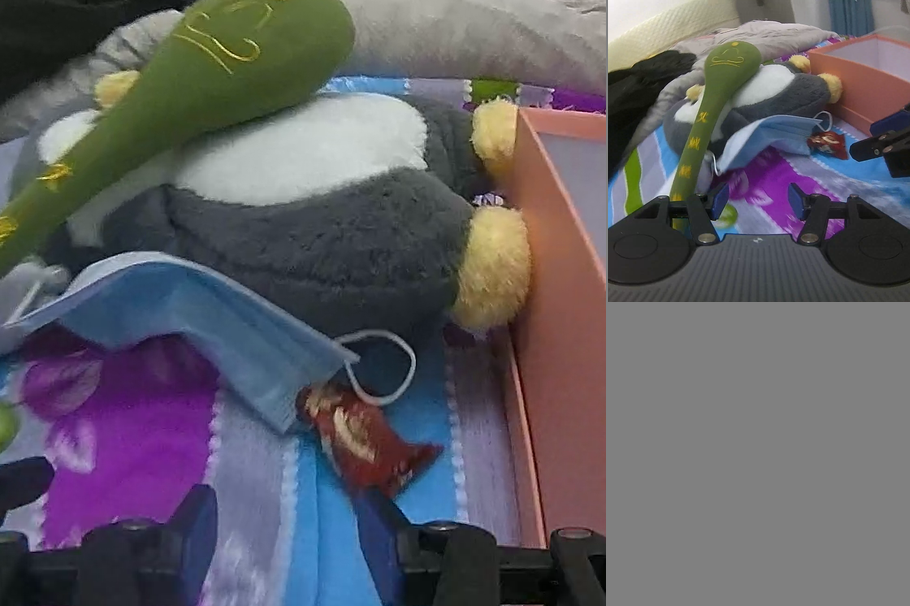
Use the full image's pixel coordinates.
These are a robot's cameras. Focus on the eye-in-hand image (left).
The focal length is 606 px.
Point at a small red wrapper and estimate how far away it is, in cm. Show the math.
Position in the image: (365, 439)
Edge pixels: (298, 408), (411, 479)
Size in the image = √((411 - 298)² + (479 - 408)²) = 133 px
True size ≈ 6.1 cm
Distance from the camera = focal length × true size / size in the image = 606 × 6.1 / 133 = 27.8 cm
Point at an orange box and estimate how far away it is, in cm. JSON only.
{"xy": [586, 340], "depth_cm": 17.9}
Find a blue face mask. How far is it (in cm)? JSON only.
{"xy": [194, 316], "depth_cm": 27.5}
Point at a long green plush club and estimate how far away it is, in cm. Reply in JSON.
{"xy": [131, 137], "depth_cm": 28.1}
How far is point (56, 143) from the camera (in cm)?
31.4
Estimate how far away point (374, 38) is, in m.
0.470
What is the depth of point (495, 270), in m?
0.236
